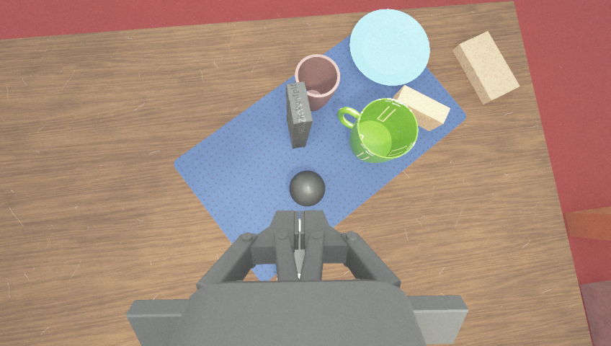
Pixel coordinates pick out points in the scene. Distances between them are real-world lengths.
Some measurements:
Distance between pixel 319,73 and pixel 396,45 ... 0.17 meters
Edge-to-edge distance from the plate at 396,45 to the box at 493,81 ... 0.05 meters
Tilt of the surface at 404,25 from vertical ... 68°
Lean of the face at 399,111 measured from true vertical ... 1°
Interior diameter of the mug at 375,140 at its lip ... 0.08 meters
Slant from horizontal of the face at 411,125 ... 89°
